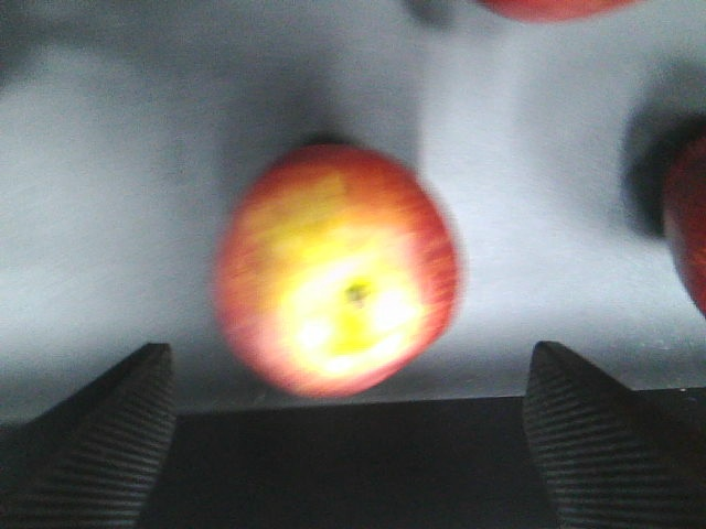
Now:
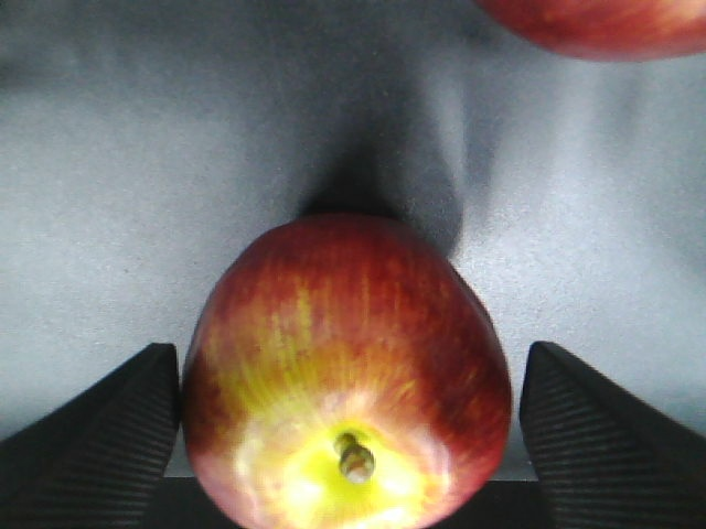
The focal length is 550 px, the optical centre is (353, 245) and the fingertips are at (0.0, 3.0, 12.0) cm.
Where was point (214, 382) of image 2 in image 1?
[259, 241]
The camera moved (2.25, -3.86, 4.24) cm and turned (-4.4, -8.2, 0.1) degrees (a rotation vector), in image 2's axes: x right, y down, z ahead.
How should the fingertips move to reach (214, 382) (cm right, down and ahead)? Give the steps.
Same point in image 1: (259, 241)
Lens distortion: small
Without the rotation = (259, 241) rotated by (4.4, 8.2, -0.1) degrees = (338, 199)
Shift in y = 199 - 382 = -183 px
Pixels from centre = 199 - 245 = -46 px
Depth = (focal length * move down - pixels from centre * move ahead) / shift = (550 * (-3.86) - (-46) * 4.24) / (-183) = (-2123 - (-195.04)) / (-183) = -1927.96 / (-183) = 10.5 cm
Right of the camera = (x - centre x) * depth / focal length = (214 - 353) * 10.5 / 550 = -2.7 cm
Down from the camera = (y - centre y) * depth / focal length = (382 - 245) * 10.5 / 550 = 2.6 cm
Offset = (right, down, depth) - fingertips = (-2.7, 2.6, 10.5) - (0.0, 3.0, 12.0) = (-2.7, -0.4, -1.5) cm
If I closed now, would that point be between the fingertips? maybe
